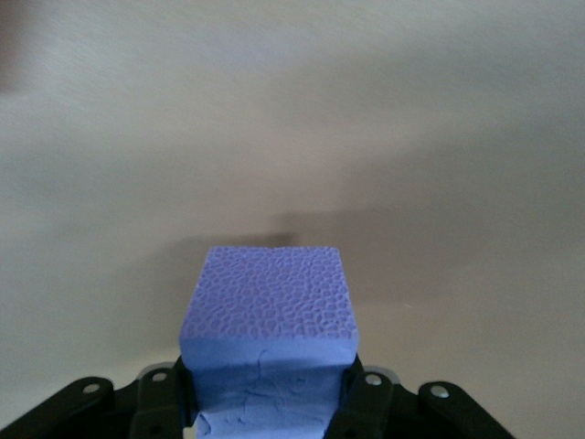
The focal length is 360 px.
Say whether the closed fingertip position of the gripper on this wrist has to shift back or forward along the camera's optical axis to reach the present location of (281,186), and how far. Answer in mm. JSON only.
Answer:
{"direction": "forward", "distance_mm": 34}

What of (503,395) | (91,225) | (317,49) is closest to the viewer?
(317,49)

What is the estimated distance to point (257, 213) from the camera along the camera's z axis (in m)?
0.204

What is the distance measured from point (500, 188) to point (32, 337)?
30.9 centimetres

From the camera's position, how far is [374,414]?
0.301 ft

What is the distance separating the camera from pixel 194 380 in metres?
0.121

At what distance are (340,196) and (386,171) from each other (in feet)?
0.094

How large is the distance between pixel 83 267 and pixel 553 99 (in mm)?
282

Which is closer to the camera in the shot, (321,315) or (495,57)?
(321,315)

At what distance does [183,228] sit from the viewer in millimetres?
205

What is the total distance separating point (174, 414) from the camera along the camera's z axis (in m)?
0.090

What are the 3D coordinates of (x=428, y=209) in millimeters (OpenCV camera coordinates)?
(79, -8, 209)

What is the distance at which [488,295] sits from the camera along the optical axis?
9.40 inches

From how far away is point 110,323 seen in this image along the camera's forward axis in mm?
230

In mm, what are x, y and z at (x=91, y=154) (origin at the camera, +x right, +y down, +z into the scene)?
(-107, -36, 184)

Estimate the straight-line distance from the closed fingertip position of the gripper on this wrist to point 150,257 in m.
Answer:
0.099

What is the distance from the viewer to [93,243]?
0.205 meters

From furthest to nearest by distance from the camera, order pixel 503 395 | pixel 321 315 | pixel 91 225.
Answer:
pixel 503 395, pixel 91 225, pixel 321 315

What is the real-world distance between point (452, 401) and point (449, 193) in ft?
0.434

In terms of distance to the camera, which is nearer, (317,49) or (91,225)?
(317,49)

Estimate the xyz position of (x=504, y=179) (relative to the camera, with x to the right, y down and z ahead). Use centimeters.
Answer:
(12.1, -2.5, 20.4)

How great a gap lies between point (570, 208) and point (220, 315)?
8.62 inches

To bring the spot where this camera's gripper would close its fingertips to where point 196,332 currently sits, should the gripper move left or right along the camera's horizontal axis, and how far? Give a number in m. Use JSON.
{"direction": "left", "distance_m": 0.022}

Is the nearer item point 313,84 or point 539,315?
point 313,84

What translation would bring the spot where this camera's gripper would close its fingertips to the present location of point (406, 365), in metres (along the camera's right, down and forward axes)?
(0.093, 0.043, 0.097)

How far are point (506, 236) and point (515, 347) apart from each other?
9.8cm

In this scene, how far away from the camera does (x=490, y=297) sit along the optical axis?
0.786ft
